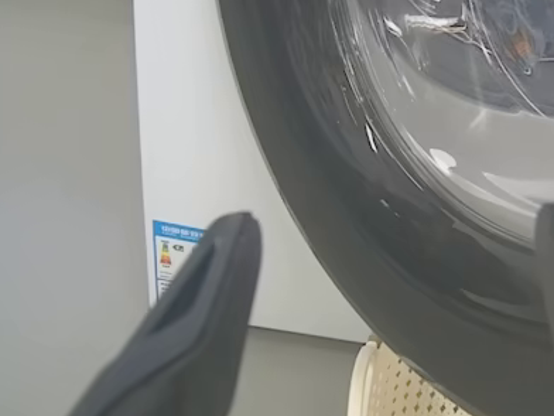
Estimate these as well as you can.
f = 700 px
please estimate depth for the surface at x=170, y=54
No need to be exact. 0.50 metres
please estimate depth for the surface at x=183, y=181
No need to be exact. 0.57 metres
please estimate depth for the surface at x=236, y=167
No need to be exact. 0.55 metres
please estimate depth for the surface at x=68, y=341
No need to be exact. 0.67 metres
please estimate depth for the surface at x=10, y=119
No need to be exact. 0.92 metres
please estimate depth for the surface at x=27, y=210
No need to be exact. 0.79 metres
